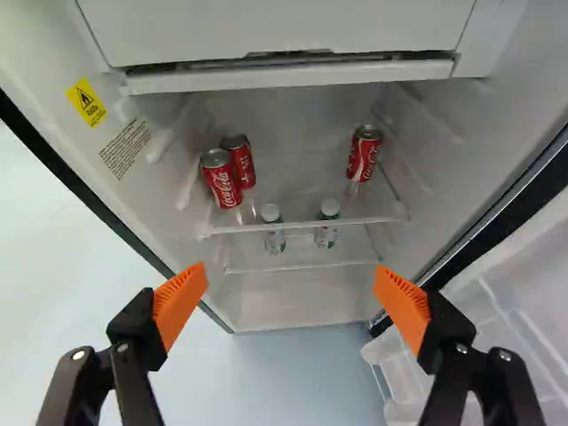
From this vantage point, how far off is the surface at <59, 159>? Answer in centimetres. Around 17.0 centimetres.
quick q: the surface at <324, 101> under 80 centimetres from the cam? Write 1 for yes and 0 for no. 1
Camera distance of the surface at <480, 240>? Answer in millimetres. 269 millimetres or so.
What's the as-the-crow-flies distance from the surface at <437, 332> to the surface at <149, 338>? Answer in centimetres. My estimate is 14.9 centimetres.
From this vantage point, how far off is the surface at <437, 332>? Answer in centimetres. It's 10.9 centimetres away.
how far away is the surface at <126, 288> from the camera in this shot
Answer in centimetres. The depth is 71.8 centimetres.
